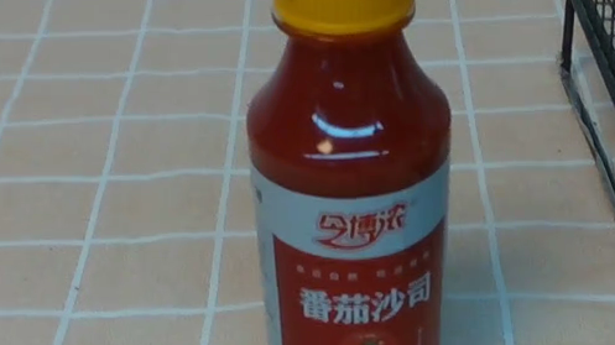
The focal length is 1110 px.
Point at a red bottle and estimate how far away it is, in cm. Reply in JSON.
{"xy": [347, 123], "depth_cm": 25.3}
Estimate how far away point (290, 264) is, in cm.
27.9
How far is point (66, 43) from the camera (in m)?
0.51
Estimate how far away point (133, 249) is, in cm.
39.5
